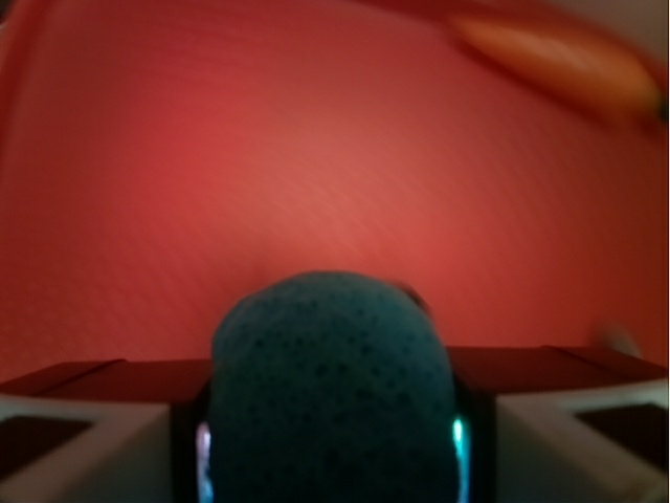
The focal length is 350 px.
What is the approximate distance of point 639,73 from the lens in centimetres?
17.3

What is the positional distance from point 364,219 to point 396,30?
0.100m

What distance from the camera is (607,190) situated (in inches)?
7.25

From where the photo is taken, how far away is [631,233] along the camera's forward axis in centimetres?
18.6

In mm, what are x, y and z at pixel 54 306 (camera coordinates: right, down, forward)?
(-138, 26, 173)

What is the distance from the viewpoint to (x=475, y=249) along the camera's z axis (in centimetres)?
18.0

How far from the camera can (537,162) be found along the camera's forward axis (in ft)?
0.593

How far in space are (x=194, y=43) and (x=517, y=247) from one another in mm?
200

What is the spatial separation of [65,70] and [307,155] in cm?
13.5

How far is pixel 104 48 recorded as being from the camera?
0.167m

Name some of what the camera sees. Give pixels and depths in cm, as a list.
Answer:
- tray floor [314,156]: 17.6 cm

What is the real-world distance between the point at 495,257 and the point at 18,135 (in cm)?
26.1

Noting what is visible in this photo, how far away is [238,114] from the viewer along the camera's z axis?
173 millimetres

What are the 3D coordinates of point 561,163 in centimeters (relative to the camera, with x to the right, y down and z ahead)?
(13.4, -5.1, 18.2)

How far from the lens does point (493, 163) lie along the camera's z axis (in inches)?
7.02
